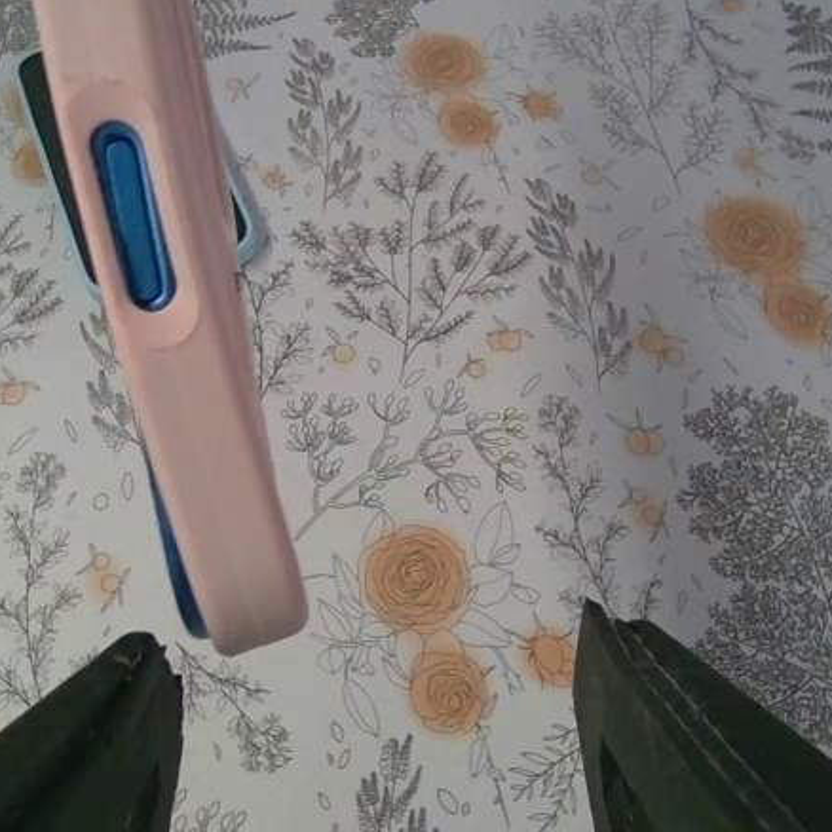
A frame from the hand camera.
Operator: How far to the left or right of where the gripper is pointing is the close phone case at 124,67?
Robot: 2.8 cm left
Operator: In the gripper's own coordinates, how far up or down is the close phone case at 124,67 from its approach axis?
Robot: 6.5 cm up
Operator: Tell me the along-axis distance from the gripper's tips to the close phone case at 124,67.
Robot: approx. 1.5 cm
